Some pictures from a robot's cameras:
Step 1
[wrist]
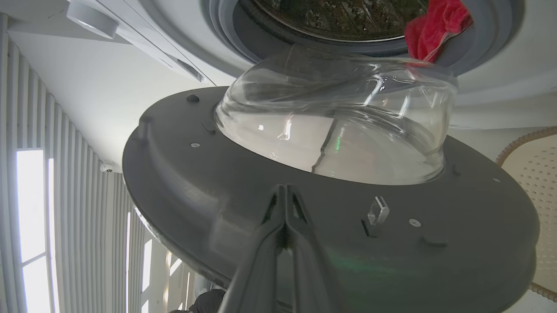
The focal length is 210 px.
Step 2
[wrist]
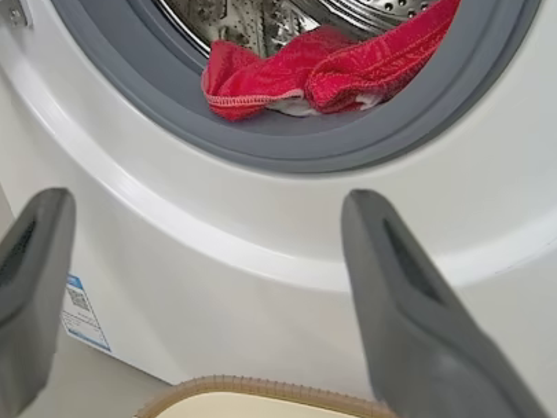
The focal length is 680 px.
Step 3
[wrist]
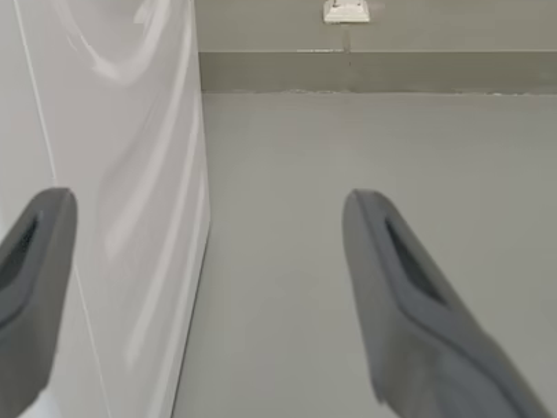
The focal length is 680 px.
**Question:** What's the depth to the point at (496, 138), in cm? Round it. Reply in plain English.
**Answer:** The distance from the camera to the point at (496, 138) is 101 cm.

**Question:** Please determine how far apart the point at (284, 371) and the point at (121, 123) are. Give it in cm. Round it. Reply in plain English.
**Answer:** The point at (284, 371) and the point at (121, 123) sit about 35 cm from each other.

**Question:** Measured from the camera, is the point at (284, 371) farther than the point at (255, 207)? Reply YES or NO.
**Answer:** NO

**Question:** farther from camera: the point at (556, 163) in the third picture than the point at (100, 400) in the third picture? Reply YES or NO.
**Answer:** YES

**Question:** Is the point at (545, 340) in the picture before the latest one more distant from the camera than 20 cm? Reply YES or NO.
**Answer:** YES

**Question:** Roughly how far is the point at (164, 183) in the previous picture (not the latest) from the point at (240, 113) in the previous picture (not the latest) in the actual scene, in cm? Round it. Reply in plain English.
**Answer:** The 3D distance between the point at (164, 183) in the previous picture (not the latest) and the point at (240, 113) in the previous picture (not the latest) comes to 10 cm.

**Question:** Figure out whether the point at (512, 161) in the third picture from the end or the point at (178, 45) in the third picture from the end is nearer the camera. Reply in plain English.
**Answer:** When the point at (178, 45) in the third picture from the end and the point at (512, 161) in the third picture from the end are compared by distance to the camera, the closer is the point at (178, 45) in the third picture from the end.

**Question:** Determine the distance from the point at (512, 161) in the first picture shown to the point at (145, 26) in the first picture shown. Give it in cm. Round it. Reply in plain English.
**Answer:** A straight line from the point at (512, 161) in the first picture shown to the point at (145, 26) in the first picture shown would be 85 cm long.

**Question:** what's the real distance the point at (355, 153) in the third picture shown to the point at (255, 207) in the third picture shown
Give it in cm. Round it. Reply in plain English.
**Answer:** From the point at (355, 153) in the third picture shown to the point at (255, 207) in the third picture shown it is 19 cm.

